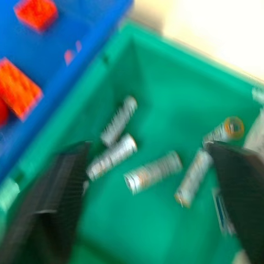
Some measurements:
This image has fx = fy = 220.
> Measure longest side of the batteries located at (152, 170). No need to be exact.
52 millimeters
> The batteries located at (152, 170) — how wide is it in reality? No need to be exact.
18 millimeters
